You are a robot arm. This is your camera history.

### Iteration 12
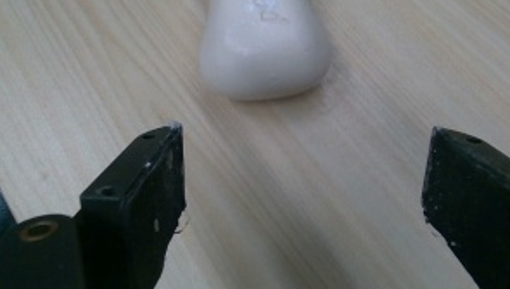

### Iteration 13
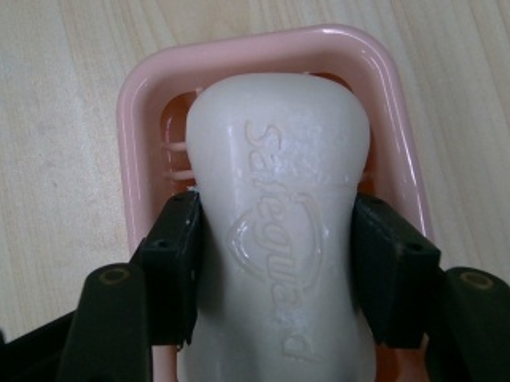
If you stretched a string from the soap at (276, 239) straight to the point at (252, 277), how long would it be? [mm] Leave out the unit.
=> 9
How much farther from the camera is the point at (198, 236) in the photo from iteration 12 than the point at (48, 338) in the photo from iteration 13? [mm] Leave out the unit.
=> 87
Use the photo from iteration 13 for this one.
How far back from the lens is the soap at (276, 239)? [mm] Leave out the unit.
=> 69
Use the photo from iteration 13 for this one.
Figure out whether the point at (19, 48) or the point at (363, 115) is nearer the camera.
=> point at (363, 115)
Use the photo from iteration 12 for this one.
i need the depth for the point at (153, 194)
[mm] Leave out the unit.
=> 78
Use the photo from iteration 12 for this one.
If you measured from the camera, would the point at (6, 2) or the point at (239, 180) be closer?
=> point at (239, 180)
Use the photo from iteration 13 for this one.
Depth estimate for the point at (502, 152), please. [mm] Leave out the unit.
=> 132
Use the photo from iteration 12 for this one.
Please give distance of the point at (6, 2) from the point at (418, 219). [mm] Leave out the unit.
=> 209
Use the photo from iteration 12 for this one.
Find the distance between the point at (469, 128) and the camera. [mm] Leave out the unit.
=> 154
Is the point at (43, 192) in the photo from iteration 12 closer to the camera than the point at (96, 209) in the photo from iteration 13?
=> no
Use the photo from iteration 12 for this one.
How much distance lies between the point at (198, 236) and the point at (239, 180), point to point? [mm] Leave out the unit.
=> 26
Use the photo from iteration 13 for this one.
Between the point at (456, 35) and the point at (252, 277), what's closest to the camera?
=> point at (252, 277)
